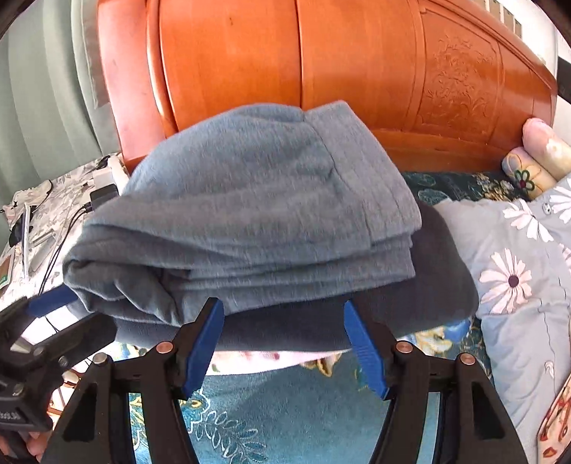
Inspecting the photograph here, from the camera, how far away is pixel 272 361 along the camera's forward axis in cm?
23.4

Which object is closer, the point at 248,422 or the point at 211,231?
the point at 211,231

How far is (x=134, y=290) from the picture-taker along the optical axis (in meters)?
0.129

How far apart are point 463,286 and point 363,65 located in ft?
1.466

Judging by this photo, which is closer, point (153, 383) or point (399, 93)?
point (153, 383)

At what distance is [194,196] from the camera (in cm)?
14.4

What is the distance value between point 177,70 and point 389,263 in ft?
1.612

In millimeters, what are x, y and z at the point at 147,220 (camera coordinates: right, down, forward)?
(-85, -8, 126)

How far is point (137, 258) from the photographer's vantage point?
0.423ft

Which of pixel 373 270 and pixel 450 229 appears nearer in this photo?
pixel 373 270

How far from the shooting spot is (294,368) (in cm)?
26.5

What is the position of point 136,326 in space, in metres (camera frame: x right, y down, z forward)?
(-0.123, 0.077, 0.152)

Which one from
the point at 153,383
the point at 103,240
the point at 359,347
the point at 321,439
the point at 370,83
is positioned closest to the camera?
the point at 153,383

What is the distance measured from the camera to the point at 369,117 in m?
0.458

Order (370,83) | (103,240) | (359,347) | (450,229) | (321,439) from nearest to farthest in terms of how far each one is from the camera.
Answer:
1. (359,347)
2. (103,240)
3. (321,439)
4. (450,229)
5. (370,83)

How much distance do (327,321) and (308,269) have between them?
3.9 cm

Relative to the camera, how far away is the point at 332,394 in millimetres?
236

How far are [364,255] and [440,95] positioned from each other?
0.553 metres

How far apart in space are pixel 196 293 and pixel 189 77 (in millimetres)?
432

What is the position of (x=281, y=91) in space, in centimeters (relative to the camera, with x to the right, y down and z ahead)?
(-0.6, -28.4, 40.8)

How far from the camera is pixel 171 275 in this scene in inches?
5.85

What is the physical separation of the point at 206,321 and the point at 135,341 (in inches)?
5.05

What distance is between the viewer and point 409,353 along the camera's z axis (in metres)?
0.064
